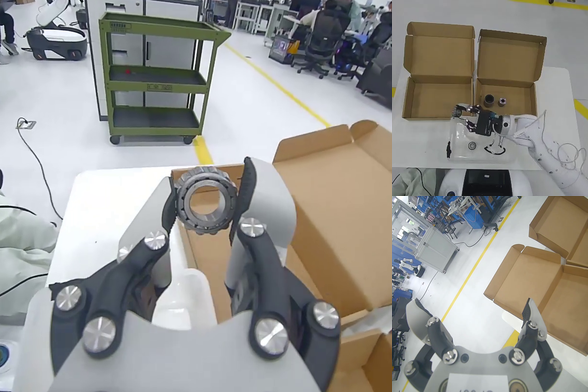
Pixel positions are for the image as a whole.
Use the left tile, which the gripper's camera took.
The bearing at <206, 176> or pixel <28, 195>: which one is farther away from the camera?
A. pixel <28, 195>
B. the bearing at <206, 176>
A
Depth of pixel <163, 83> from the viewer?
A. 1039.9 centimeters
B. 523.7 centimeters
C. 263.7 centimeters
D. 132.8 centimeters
D
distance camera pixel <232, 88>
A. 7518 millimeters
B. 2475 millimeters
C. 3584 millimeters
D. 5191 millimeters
B
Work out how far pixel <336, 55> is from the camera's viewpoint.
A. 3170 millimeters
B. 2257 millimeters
A
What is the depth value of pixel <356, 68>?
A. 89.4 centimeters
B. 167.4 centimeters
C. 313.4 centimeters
C
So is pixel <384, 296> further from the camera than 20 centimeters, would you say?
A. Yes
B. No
A
